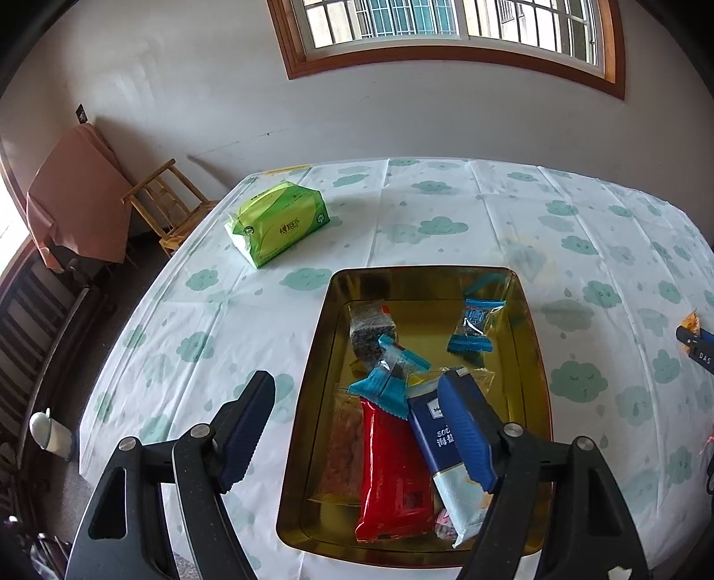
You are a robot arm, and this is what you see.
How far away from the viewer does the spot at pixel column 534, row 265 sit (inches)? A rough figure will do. approximately 11 in
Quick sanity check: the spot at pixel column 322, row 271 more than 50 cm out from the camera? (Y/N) N
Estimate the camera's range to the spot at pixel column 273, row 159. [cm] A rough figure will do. approximately 122 cm
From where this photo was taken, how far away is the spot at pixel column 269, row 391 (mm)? approximately 104 mm
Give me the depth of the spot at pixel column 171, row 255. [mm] approximately 1285 mm
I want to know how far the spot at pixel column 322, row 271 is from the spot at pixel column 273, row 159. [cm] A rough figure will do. approximately 119 cm
